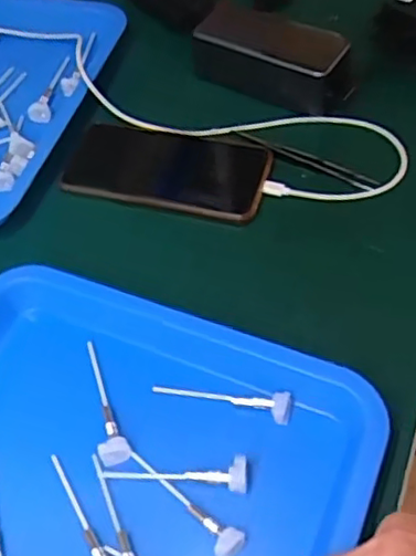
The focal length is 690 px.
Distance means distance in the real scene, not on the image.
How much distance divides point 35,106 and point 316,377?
14.08 inches

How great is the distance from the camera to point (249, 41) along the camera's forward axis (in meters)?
0.601

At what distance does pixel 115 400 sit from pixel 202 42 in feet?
1.063

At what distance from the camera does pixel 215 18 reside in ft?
1.988

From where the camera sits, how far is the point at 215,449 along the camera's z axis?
423 millimetres

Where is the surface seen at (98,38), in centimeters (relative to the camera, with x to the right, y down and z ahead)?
(-10.9, -23.9, 67.5)

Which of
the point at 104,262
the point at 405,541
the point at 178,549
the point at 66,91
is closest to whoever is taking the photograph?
the point at 405,541

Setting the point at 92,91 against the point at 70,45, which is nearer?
the point at 92,91

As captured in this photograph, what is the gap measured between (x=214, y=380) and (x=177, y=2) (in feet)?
1.362

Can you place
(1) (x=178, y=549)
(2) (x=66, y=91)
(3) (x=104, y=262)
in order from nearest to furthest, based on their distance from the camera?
1. (1) (x=178, y=549)
2. (3) (x=104, y=262)
3. (2) (x=66, y=91)

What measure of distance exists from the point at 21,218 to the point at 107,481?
227 mm

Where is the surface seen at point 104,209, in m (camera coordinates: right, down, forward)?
(-0.083, -0.055, 0.548)

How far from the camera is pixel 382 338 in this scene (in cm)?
48.7

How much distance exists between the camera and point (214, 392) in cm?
44.4

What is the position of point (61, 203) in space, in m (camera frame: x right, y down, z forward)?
(-0.119, -0.060, 0.554)

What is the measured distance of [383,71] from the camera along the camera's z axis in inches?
23.59

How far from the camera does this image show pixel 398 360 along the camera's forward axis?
47.6 centimetres

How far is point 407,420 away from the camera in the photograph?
1.475ft

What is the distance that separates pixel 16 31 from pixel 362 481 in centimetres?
54.9

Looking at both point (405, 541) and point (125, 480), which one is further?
point (125, 480)

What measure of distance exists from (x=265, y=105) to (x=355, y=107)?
7.9 cm

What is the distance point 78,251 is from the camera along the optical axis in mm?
543

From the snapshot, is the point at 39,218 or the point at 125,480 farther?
the point at 39,218
